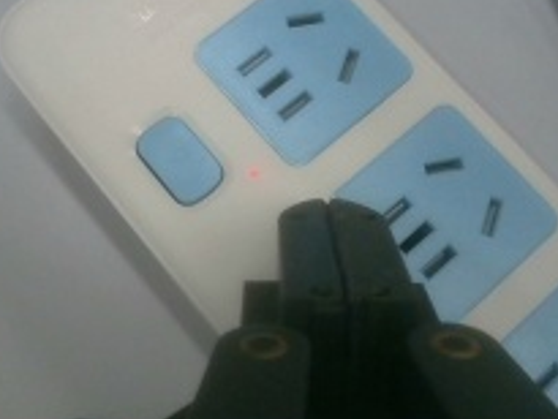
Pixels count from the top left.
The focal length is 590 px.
- true distance the spot at 308,194 to the blue switch at 181,159: 26 mm.
- nearer the camera, the spot at 412,404 or the blue switch at 181,159: The spot at 412,404.
- real distance the spot at 194,267 to the spot at 412,404: 54 mm.
